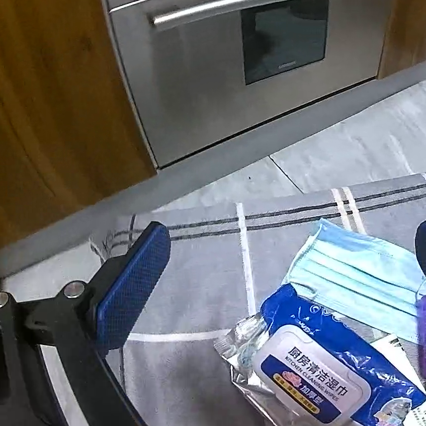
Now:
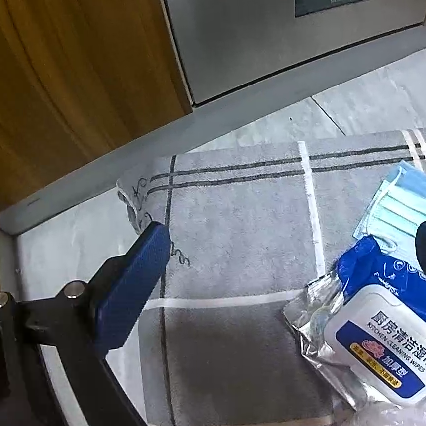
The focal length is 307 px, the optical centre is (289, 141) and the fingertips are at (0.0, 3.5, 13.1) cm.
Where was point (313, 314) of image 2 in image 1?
[239, 348]
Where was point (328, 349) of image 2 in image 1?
[256, 378]
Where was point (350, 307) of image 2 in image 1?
[270, 343]
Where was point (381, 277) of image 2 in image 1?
[297, 319]
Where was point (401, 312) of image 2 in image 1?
[312, 348]
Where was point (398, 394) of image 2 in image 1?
[318, 419]
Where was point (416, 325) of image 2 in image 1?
[326, 359]
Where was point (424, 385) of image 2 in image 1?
[340, 412]
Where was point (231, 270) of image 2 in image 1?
[177, 312]
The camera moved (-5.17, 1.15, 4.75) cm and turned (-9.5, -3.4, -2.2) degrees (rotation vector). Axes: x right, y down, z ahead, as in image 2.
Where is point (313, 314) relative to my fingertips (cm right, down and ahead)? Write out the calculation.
Match in image 1: (239, 348)
Lens distortion: too large to triangulate
Estimated depth ≈ 19.7 cm
Right of the camera ≈ 1.7 cm
Down from the camera ≈ 12.5 cm
From the fingertips = (right, down, depth) - fingertips = (1.7, 12.5, 19.7) - (0.0, 3.5, 13.1) = (1.7, 9.0, 6.6) cm
Between the fingers? no
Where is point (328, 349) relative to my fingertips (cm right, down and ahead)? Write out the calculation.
Match in image 1: (256, 378)
Lens distortion: too large to triangulate
Estimated depth ≈ 18.7 cm
Right of the camera ≈ 2.8 cm
Down from the camera ≈ 15.3 cm
From the fingertips = (right, down, depth) - fingertips = (2.8, 15.3, 18.7) - (0.0, 3.5, 13.1) = (2.8, 11.8, 5.6) cm
Between the fingers? no
